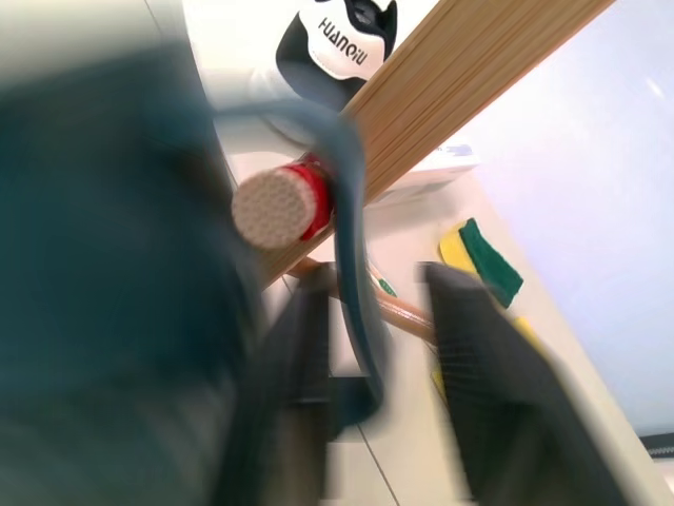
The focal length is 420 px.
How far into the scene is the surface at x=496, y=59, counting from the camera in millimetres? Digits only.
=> 99
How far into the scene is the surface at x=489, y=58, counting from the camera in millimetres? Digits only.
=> 99
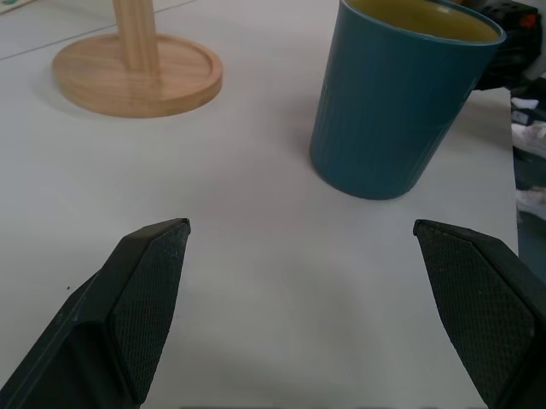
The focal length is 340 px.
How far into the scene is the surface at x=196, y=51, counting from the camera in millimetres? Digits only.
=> 296
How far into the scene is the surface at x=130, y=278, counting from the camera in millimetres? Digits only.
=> 65
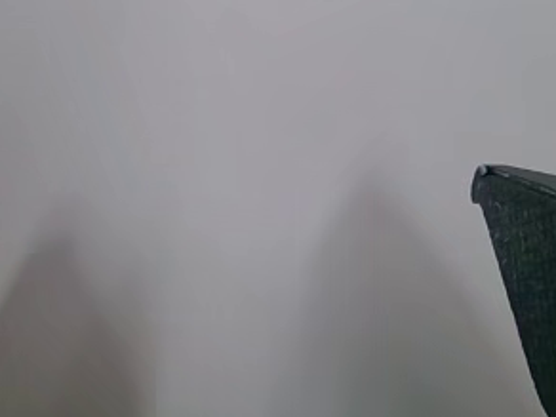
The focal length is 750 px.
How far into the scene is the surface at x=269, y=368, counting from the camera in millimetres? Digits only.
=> 115
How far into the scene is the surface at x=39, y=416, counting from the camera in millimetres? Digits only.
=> 105
